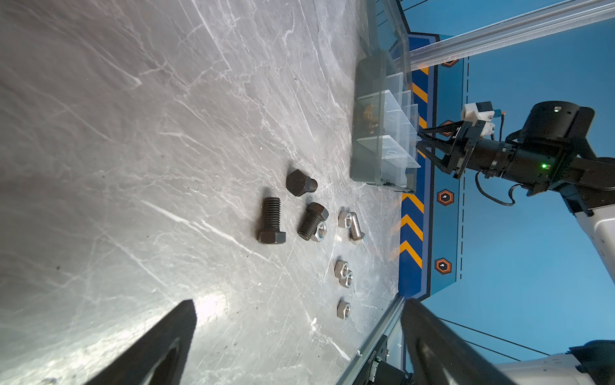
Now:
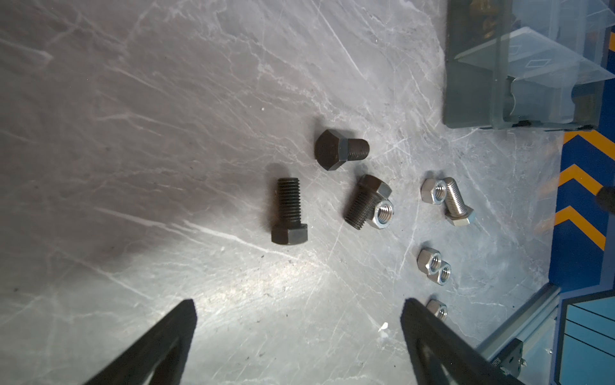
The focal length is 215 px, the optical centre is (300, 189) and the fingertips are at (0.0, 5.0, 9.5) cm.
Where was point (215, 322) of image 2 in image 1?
[208, 311]
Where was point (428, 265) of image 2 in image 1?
[341, 272]
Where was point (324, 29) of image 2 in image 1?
[297, 107]
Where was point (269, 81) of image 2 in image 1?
[267, 131]
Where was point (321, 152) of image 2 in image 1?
[291, 183]
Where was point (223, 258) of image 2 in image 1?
[222, 254]
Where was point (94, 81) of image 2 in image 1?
[164, 106]
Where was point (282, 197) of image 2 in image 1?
[268, 210]
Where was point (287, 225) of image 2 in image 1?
[272, 230]
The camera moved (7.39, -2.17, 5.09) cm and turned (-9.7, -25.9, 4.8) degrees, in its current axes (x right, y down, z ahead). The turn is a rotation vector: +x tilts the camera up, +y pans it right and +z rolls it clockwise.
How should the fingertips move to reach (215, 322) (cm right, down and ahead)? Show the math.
In image 1: (208, 311)
Lens distortion: small
With the camera's turn undone = (208, 311) rotated by (9.7, 25.9, -4.8) degrees = (321, 262)
Disparity in x = 321 - 215 = 106 px
Pixels from centre = 321 - 300 = 21 px
Depth = (focal length * move right - pixels from centre * move ahead) / disparity = (215 * 7.39 - 21 * 5.09) / 106 = (1588.85 - 106.89) / 106 = 1481.96 / 106 = 14.0 cm
Right of the camera ~ -5.5 cm
Down from the camera ~ 8.1 cm
From the fingertips = (right, down, depth) - fingertips = (-5.5, 8.1, 14.0) - (0.0, 5.0, 9.5) = (-5.5, 3.1, 4.5) cm
Is that point where the fingertips would close? no
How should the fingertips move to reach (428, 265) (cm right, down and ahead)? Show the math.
In image 1: (341, 272)
Lens distortion: small
With the camera's turn undone = (341, 272) rotated by (9.7, 25.9, -4.8) degrees = (461, 237)
Disparity in x = 461 - 428 = 33 px
Pixels from centre = 461 - 300 = 161 px
Depth = (focal length * move right - pixels from centre * move ahead) / disparity = (215 * 7.39 - 161 * 5.09) / 33 = (1588.85 - 819.49) / 33 = 769.36 / 33 = 23.3 cm
Right of the camera ~ 13.8 cm
Down from the camera ~ 7.8 cm
From the fingertips = (right, down, depth) - fingertips = (13.8, 7.8, 23.3) - (0.0, 5.0, 9.5) = (13.8, 2.8, 13.8) cm
Is that point where the fingertips would close? no
